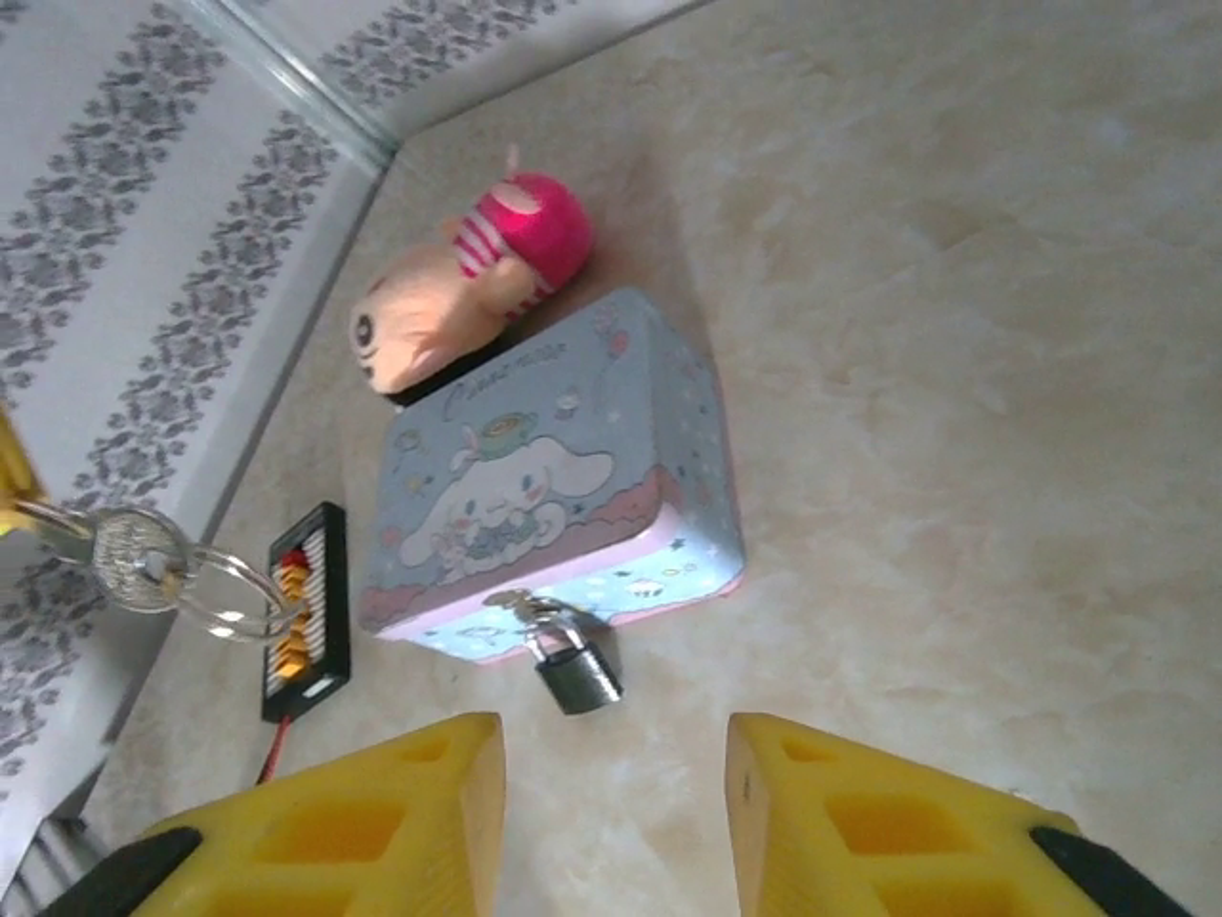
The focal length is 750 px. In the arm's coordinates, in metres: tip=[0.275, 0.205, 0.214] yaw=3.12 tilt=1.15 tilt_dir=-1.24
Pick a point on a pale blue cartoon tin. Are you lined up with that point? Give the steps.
Pale blue cartoon tin: pixel (562, 472)
Going straight down, the gripper lands at: (1008, 868)
Offset right in the picture ≈ -0.118 m
Offset up in the picture ≈ 0.149 m
Picture right, in the arm's axes = (cos(yaw), sin(yaw)) = (cos(3.12), sin(3.12)) = (-1.000, 0.022)
Picture up, in the arm's axes = (-sin(yaw), cos(yaw)) = (-0.022, -1.000)
Move = offset right * picture right + offset up * picture up = -0.118 * (-1.000, 0.022) + 0.149 * (-0.022, -1.000) = (0.115, -0.152) m
New position = tip + move = (0.275, 0.205) + (0.115, -0.152) = (0.390, 0.053) m
Length of the move = sqrt(0.115^2 + (-0.152)^2) = 0.191 m
Lined up (within 0.02 m)? 0.191 >= 0.02, so no
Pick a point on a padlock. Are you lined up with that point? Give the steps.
Padlock: pixel (579, 677)
Going straight down, the gripper lands at: (1008, 868)
Offset right in the picture ≈ -0.151 m
Offset up in the picture ≈ 0.083 m
Picture right, in the arm's axes = (cos(yaw), sin(yaw)) = (cos(3.12), sin(3.12)) = (-1.000, 0.022)
Picture up, in the arm's axes = (-sin(yaw), cos(yaw)) = (-0.022, -1.000)
Move = offset right * picture right + offset up * picture up = -0.151 * (-1.000, 0.022) + 0.083 * (-0.022, -1.000) = (0.149, -0.086) m
New position = tip + move = (0.275, 0.205) + (0.149, -0.086) = (0.424, 0.119) m
Length of the move = sqrt(0.149^2 + (-0.086)^2) = 0.172 m
Lined up (within 0.02 m)? 0.172 >= 0.02, so no
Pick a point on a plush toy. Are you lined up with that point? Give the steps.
Plush toy: pixel (451, 295)
Going straight down, the gripper lands at: (1008, 868)
Offset right in the picture ≈ -0.214 m
Offset up in the picture ≈ 0.314 m
Picture right, in the arm's axes = (cos(yaw), sin(yaw)) = (cos(3.12), sin(3.12)) = (-1.000, 0.022)
Picture up, in the arm's axes = (-sin(yaw), cos(yaw)) = (-0.022, -1.000)
Move = offset right * picture right + offset up * picture up = -0.214 * (-1.000, 0.022) + 0.314 * (-0.022, -1.000) = (0.207, -0.319) m
New position = tip + move = (0.275, 0.205) + (0.207, -0.319) = (0.482, -0.114) m
Length of the move = sqrt(0.207^2 + (-0.319)^2) = 0.380 m
Lined up (within 0.02 m)? 0.380 >= 0.02, so no
